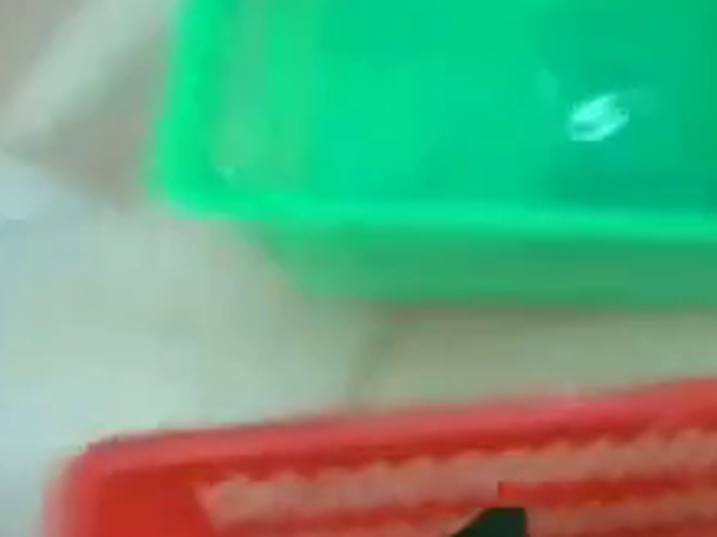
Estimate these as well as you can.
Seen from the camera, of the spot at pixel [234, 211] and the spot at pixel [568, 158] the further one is the spot at pixel [568, 158].
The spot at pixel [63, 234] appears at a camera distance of 24 centimeters.
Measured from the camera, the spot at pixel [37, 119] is 25 centimeters away.
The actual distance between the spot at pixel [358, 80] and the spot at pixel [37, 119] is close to 7 centimeters.
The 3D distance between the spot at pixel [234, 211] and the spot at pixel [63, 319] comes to 7 centimeters.
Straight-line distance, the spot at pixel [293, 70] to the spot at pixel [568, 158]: 6 centimeters.
